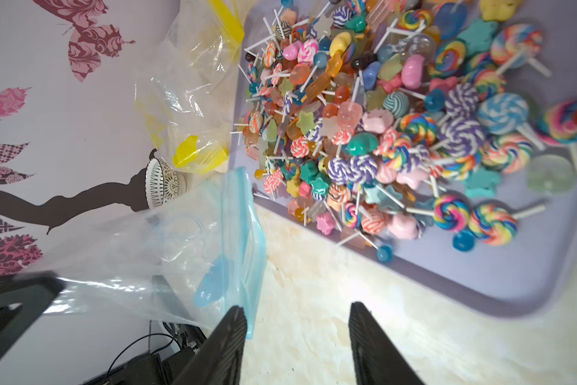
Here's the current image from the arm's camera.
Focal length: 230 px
Is the yellow-zip bag at [197, 98] still farther away than 70 centimetres along the line the tool tip is pointing? Answer: no
Sideways move to line up with the yellow-zip bag at [197, 98], please. Give it in cm. Answer: 18.3 to the left
